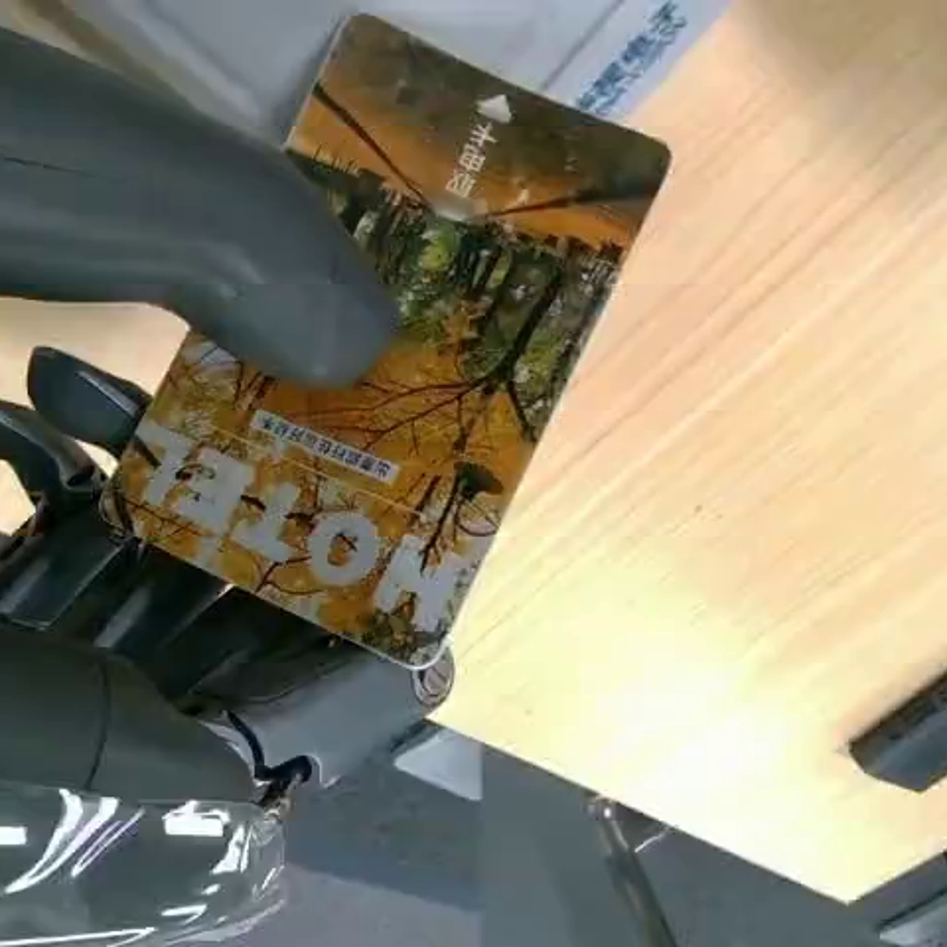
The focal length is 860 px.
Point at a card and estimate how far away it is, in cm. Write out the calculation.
Position in the image: (330, 494)
Edge pixels: (261, 596), (504, 82)
Span in pixels = sqrt((504 - 261)^2 + (596 - 82)^2) = 569 px
Actual span ≈ 8.6 cm
Depth = focal length * actual span / span in pixels = 860 * 8.6 / 569 = 13.0 cm
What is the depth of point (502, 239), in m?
0.127
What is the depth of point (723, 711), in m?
0.361
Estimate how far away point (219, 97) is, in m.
0.159
